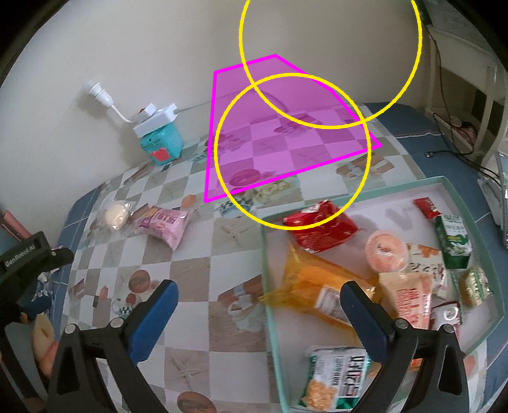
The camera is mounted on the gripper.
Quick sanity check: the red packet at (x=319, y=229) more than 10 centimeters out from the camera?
yes
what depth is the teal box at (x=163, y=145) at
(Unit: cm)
roughly 38.4 centimeters
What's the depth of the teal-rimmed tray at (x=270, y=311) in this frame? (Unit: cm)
roughly 17.2 centimeters
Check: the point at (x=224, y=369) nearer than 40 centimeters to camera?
yes
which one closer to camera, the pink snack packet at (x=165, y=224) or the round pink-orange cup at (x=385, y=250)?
the round pink-orange cup
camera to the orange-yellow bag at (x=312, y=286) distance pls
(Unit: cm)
roughly 15.0 centimeters
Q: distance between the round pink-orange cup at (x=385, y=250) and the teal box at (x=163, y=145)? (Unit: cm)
roughly 45.7 centimeters
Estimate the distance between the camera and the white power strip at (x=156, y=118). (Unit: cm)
roughly 33.9 centimeters
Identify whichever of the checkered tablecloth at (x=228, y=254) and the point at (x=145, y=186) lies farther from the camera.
the point at (x=145, y=186)
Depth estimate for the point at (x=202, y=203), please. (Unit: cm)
roughly 31.4 centimeters
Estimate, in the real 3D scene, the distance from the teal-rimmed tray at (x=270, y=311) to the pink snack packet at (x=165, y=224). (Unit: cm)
roughly 19.1 centimeters
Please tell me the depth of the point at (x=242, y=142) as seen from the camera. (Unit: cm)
roughly 38.6 centimeters
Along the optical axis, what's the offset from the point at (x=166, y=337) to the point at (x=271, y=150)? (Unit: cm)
roughly 14.5 centimeters
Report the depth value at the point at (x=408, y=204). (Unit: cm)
roughly 21.3 centimeters
